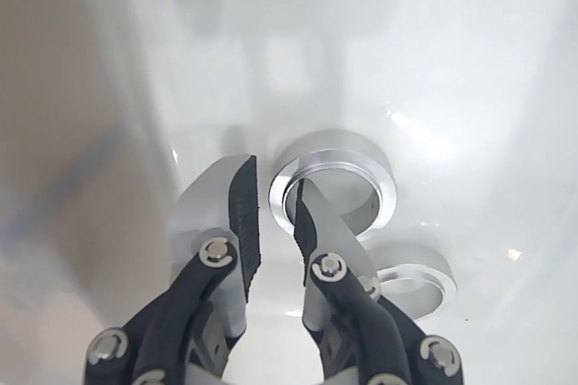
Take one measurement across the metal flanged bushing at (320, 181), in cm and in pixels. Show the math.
Real size ≈ 4.7 cm
Endpoints: (272, 181), (394, 183)
Size in the image = √((394 − 272)² + (183 − 181)²) = 122 px
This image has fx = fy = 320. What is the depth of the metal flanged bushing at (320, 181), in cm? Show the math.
Distance from the camera = focal length × real size ÷ size in the image = 320 × 4.7 ÷ 122 = 12.3 cm
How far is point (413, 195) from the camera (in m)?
0.133
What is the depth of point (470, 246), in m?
0.147
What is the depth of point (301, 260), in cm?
16.4
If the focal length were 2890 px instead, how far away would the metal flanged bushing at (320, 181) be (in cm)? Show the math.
Distance from the camera = focal length × real size ÷ size in the image = 2890 × 4.7 ÷ 122 = 111.3 cm
